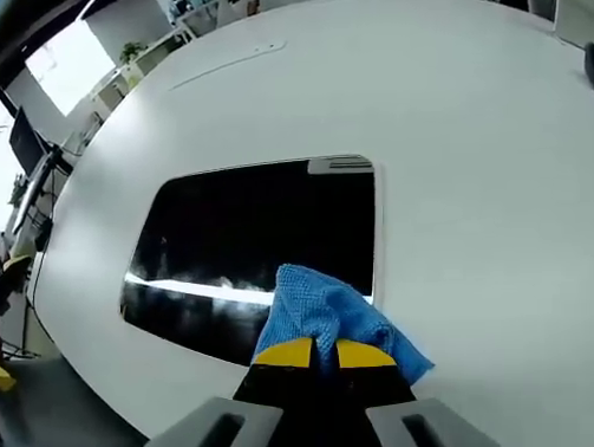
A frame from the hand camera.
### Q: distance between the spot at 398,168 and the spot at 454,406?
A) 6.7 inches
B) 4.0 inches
A

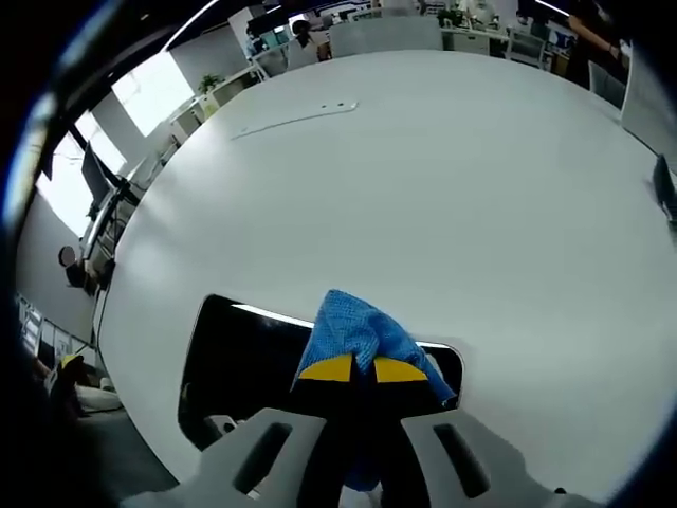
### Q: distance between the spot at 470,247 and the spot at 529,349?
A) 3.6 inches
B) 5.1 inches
A

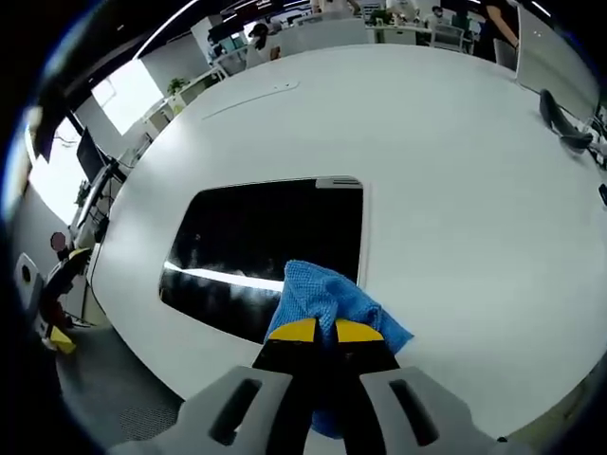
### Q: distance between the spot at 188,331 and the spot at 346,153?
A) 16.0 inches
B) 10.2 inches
B

